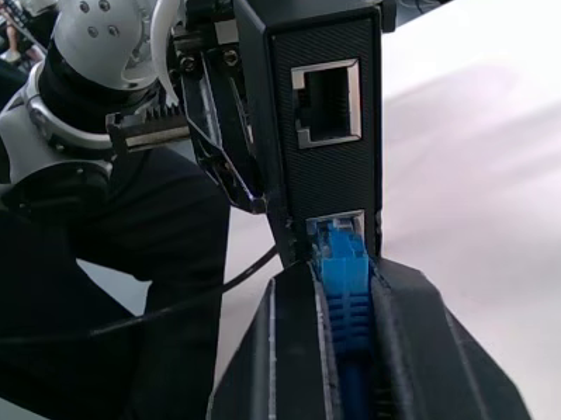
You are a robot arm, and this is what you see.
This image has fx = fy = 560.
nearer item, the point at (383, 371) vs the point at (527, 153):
The point at (383, 371)
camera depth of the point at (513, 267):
10.8in
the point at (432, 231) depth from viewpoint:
12.8in
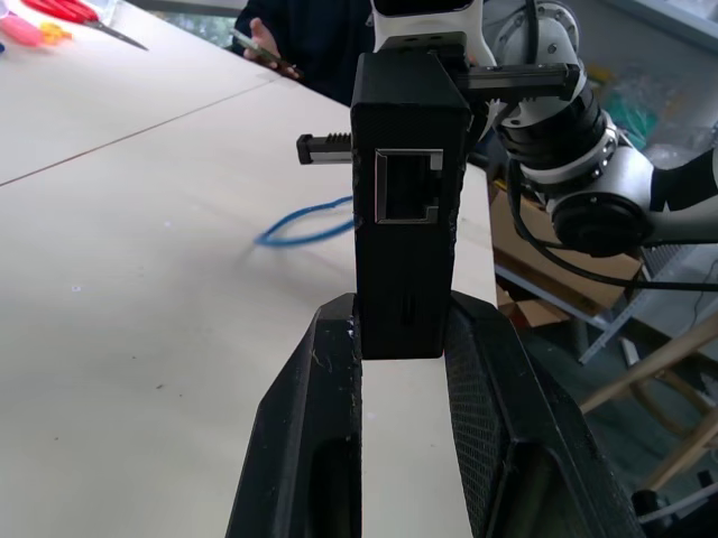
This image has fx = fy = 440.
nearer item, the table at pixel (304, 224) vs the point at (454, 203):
The point at (454, 203)
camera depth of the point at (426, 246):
3.6in
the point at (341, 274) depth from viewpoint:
13.4in
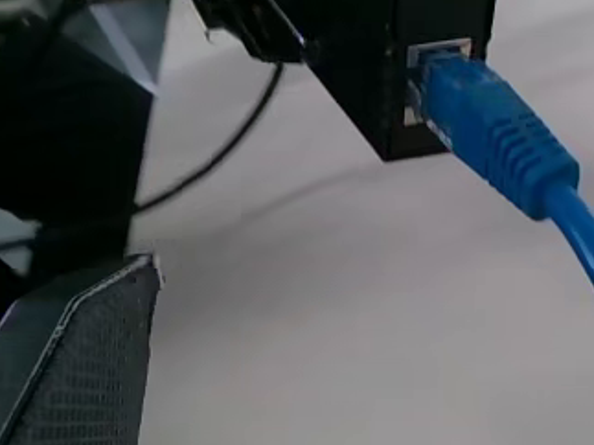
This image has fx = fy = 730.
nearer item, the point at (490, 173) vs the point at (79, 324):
The point at (79, 324)
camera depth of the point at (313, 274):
11.7in
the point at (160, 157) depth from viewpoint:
15.4in
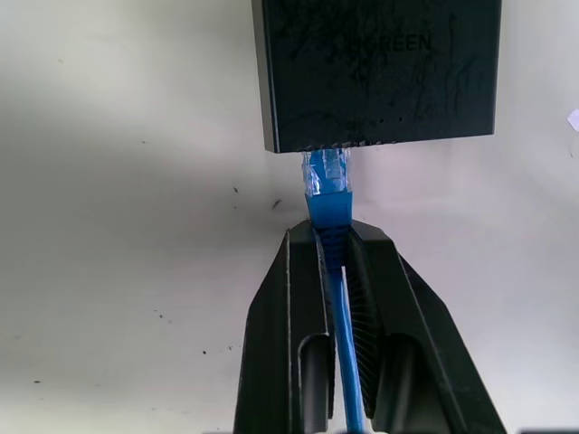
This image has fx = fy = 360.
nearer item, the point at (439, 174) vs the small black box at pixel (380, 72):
The small black box at pixel (380, 72)
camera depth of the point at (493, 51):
2.6in
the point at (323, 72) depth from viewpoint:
2.5in
